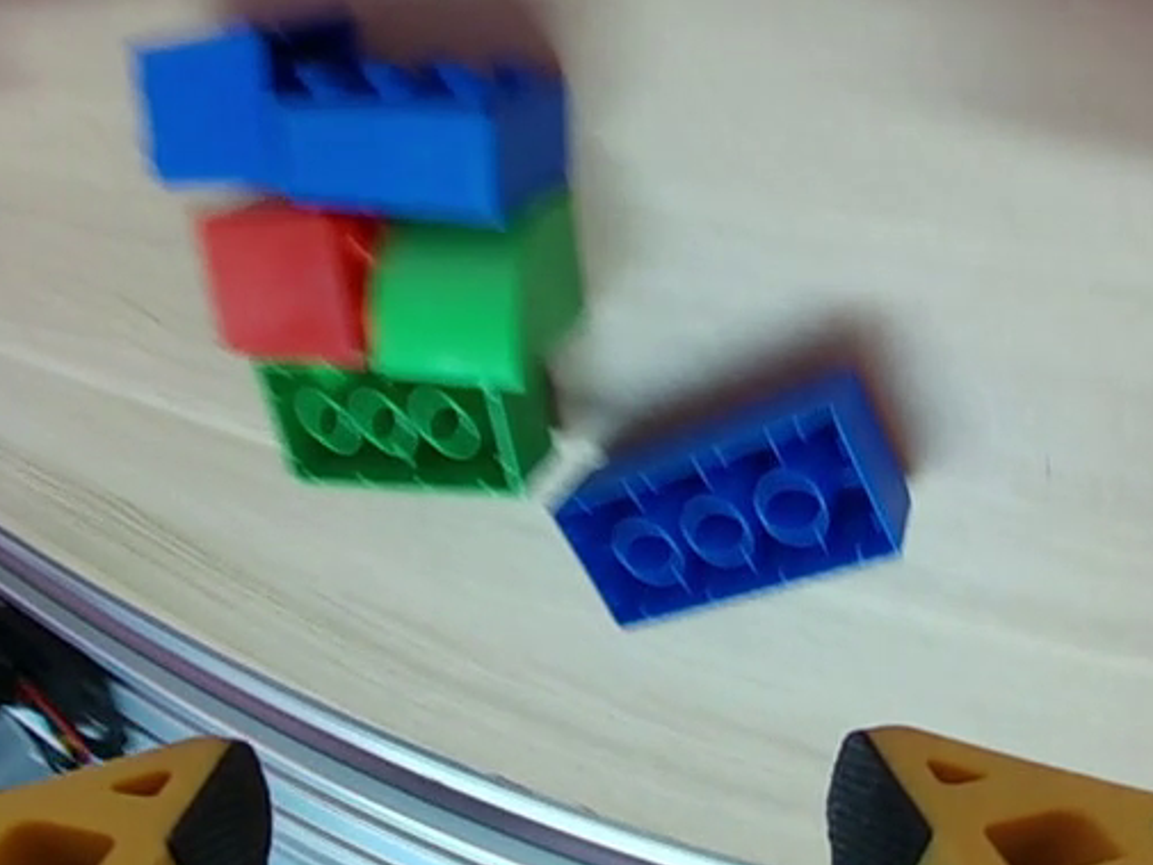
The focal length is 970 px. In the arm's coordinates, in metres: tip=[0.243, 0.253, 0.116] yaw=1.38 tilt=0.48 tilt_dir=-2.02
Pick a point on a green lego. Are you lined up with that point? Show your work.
Green lego: at (469, 304)
Where the gripper would land: (776, 432)
Offset right in the picture ~ -0.055 m
Offset up in the picture ~ 0.018 m
Picture right, in the arm's axes = (cos(yaw), sin(yaw)) = (cos(1.38), sin(1.38)) = (0.190, 0.982)
Picture up, in the arm's axes = (-sin(yaw), cos(yaw)) = (-0.982, 0.190)
Move = offset right * picture right + offset up * picture up = -0.055 * (0.190, 0.982) + 0.018 * (-0.982, 0.190) = (-0.028, -0.051) m
Target = tip + move = (0.243, 0.253) + (-0.028, -0.051) = (0.215, 0.202) m
Distance to move = sqrt((-0.028)**2 + (-0.051)**2) = 0.058 m
Lined up (within 0.02 m)? 0.058 >= 0.02, so no
